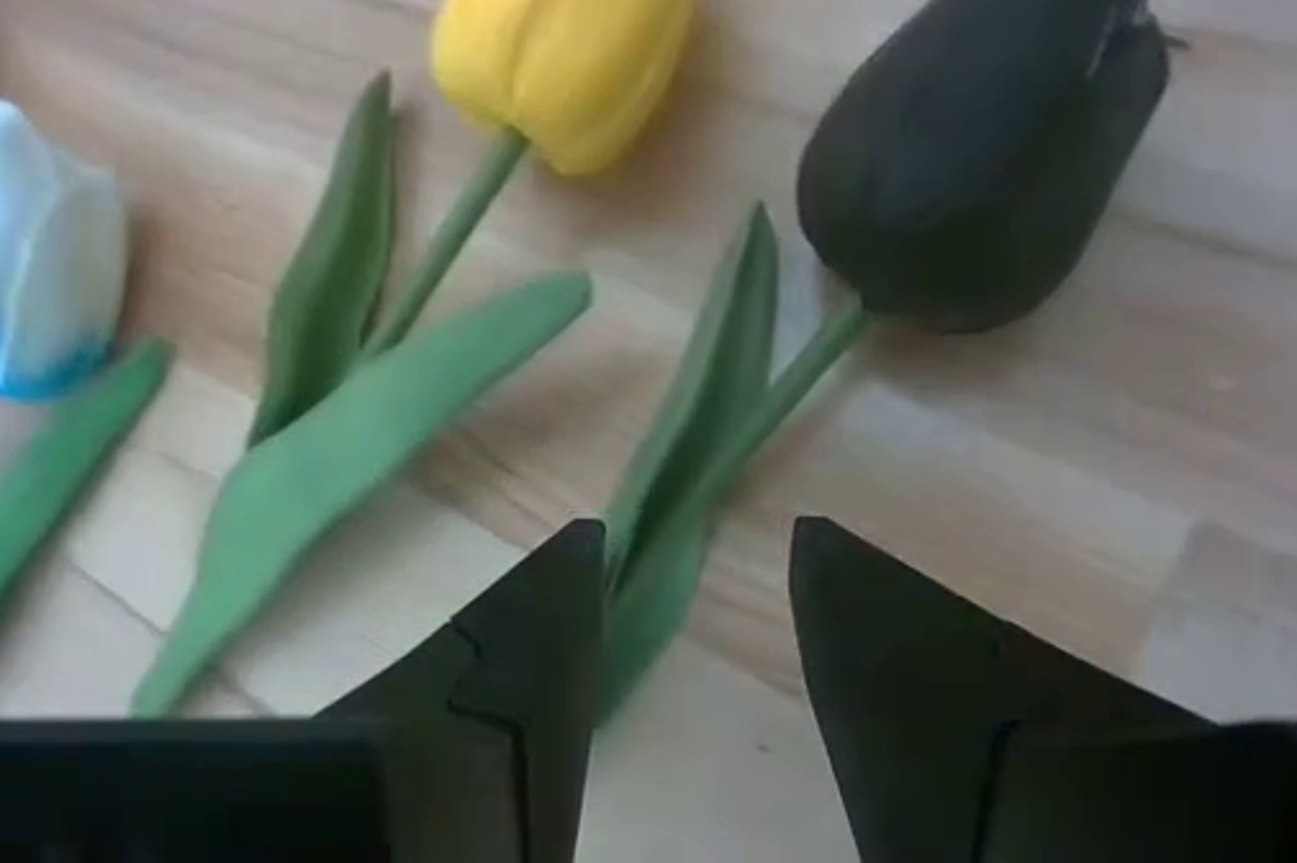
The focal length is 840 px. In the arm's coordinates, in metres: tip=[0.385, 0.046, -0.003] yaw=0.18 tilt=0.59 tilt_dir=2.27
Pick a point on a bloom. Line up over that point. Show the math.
Bloom: at (561, 26)
Spot straight below the gripper: (708, 545)
Offset right in the picture ≈ -0.014 m
Offset up in the picture ≈ 0.069 m
Picture right, in the arm's axes = (cos(yaw), sin(yaw)) = (cos(0.18), sin(0.18)) = (0.984, 0.179)
Picture up, in the arm's axes = (-sin(yaw), cos(yaw)) = (-0.179, 0.984)
Move = offset right × picture right + offset up × picture up = -0.014 × (0.984, 0.179) + 0.069 × (-0.179, 0.984) = (-0.026, 0.065) m
Target = tip + move = (0.385, 0.046) + (-0.026, 0.065) = (0.359, 0.111) m
Length of the move = √((-0.026)² + 0.065²) = 0.070 m
Already lined up (within 0.02 m)? 0.070 ≥ 0.02, so no
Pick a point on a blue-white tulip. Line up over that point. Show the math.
Blue-white tulip: at (3, 260)
Spot straight below the gripper: (708, 545)
Offset right in the picture ≈ -0.113 m
Offset up in the picture ≈ 0.046 m
Picture right, in the arm's axes = (cos(yaw), sin(yaw)) = (cos(0.18), sin(0.18)) = (0.984, 0.179)
Picture up, in the arm's axes = (-sin(yaw), cos(yaw)) = (-0.179, 0.984)
Move = offset right × picture right + offset up × picture up = -0.113 × (0.984, 0.179) + 0.046 × (-0.179, 0.984) = (-0.119, 0.025) m
Target = tip + move = (0.385, 0.046) + (-0.119, 0.025) = (0.266, 0.071) m
Length of the move = √((-0.119)² + 0.025²) = 0.122 m
Already lined up (within 0.02 m)? 0.122 ≥ 0.02, so no
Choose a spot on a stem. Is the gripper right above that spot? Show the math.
Stem: at (509, 145)
Spot straight below the gripper: (708, 545)
Offset right in the picture ≈ -0.028 m
Offset up in the picture ≈ 0.059 m
Picture right, in the arm's axes = (cos(yaw), sin(yaw)) = (cos(0.18), sin(0.18)) = (0.984, 0.179)
Picture up, in the arm's axes = (-sin(yaw), cos(yaw)) = (-0.179, 0.984)
Move = offset right × picture right + offset up × picture up = -0.028 × (0.984, 0.179) + 0.059 × (-0.179, 0.984) = (-0.038, 0.053) m
Target = tip + move = (0.385, 0.046) + (-0.038, 0.053) = (0.347, 0.099) m
Length of the move = √((-0.038)² + 0.053²) = 0.065 m
Lined up (within 0.02 m)? 0.065 ≥ 0.02, so no
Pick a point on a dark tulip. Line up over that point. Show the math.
Dark tulip: at (979, 132)
Spot straight below the gripper: (708, 545)
Offset right in the picture ≈ 0.035 m
Offset up in the picture ≈ 0.043 m
Picture right, in the arm's axes = (cos(yaw), sin(yaw)) = (cos(0.18), sin(0.18)) = (0.984, 0.179)
Picture up, in the arm's axes = (-sin(yaw), cos(yaw)) = (-0.179, 0.984)
Move = offset right × picture right + offset up × picture up = 0.035 × (0.984, 0.179) + 0.043 × (-0.179, 0.984) = (0.027, 0.049) m
Target = tip + move = (0.385, 0.046) + (0.027, 0.049) = (0.412, 0.095) m
Length of the move = √(0.027² + 0.049²) = 0.056 m
Already lined up (within 0.02 m)? 0.056 ≥ 0.02, so no
